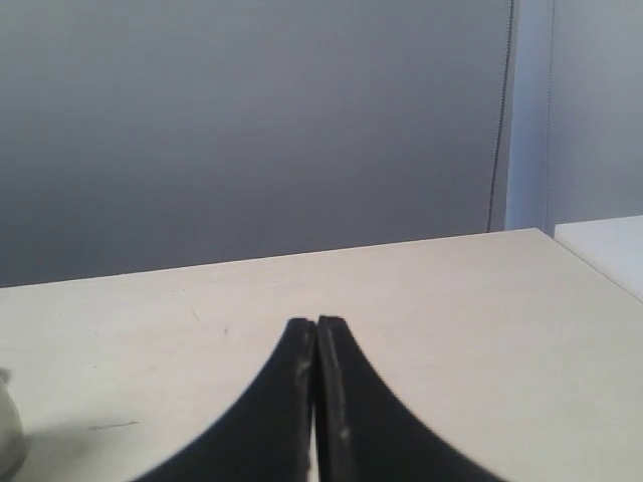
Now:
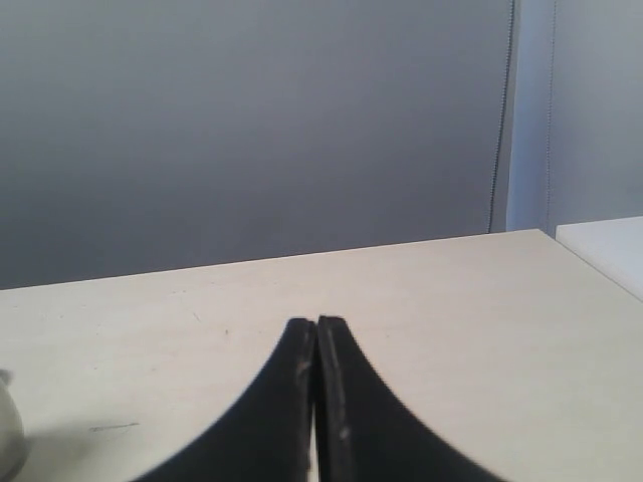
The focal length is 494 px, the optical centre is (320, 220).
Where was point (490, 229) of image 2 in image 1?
[489, 228]
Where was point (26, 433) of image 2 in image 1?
[26, 431]
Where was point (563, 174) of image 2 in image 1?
[561, 173]
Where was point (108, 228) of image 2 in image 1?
[106, 226]
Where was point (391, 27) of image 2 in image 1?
[390, 26]
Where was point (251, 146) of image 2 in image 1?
[250, 144]
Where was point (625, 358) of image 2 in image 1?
[624, 358]
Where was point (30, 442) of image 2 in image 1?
[30, 440]
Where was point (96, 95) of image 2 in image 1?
[95, 94]
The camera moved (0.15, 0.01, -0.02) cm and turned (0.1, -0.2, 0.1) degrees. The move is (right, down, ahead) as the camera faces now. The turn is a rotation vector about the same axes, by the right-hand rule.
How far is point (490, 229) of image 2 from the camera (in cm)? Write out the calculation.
In image 1: (489, 228)
Lens distortion: small
Corrected for the turn = (489, 228) rotated by (-0.1, 0.2, -0.1) degrees = (491, 229)
Shift in x = 491 - 490 = 1 px, too small to triangulate
Depth: about 106.0 cm
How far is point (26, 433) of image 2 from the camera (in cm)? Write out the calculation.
In image 1: (26, 431)
Lens distortion: small
Corrected for the turn = (26, 431) rotated by (-0.1, 0.2, -0.1) degrees = (28, 432)
Shift in x = 28 - 26 = 2 px, too small to triangulate
Depth: about 42.9 cm
